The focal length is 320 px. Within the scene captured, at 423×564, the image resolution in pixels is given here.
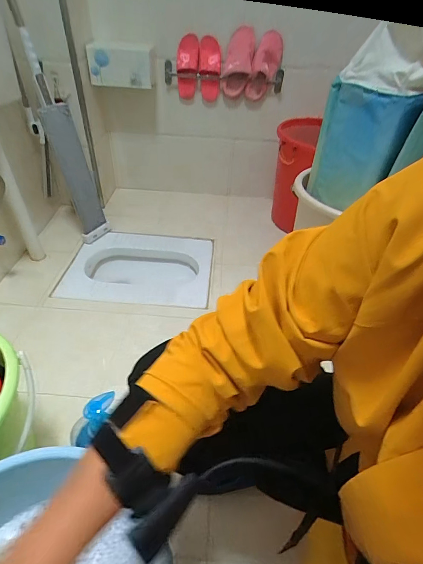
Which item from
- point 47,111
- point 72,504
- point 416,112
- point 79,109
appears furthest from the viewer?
point 79,109

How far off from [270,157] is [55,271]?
3.563 ft

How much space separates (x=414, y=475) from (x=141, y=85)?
53.47 inches

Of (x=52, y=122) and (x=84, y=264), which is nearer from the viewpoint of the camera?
(x=52, y=122)

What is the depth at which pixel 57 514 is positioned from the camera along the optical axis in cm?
23.4

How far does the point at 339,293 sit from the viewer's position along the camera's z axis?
231 mm

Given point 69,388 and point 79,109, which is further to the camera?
point 79,109

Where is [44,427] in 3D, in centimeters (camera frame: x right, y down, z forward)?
(-38.7, 33.8, 74.8)

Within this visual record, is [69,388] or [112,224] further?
[112,224]

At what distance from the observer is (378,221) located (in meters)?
0.212

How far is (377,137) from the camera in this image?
73.8cm

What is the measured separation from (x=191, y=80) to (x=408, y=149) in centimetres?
87.9

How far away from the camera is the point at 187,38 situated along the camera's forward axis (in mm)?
1146

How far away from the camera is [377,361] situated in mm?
235

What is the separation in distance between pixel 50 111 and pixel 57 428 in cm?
93.2

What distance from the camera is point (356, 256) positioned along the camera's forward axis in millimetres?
222

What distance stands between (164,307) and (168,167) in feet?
2.422

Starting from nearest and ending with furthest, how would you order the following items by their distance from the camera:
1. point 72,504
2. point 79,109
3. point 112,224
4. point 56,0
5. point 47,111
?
point 72,504 < point 56,0 < point 47,111 < point 79,109 < point 112,224

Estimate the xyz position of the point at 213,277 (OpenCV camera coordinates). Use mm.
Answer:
(7, -15, 1186)

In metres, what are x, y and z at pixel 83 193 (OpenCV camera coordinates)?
(-0.512, -0.355, 1.286)

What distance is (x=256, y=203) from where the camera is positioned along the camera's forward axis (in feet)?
5.234

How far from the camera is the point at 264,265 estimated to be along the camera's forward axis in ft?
0.883

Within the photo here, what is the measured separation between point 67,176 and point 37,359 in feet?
2.325
